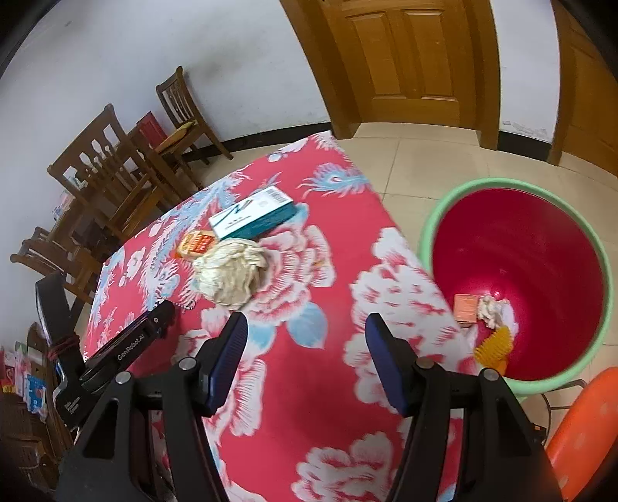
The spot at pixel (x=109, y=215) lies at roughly 34.7 inches from the camera.
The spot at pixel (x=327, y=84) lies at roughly 41.7 inches from the camera.
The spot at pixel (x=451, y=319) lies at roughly 5.7 inches from the camera.
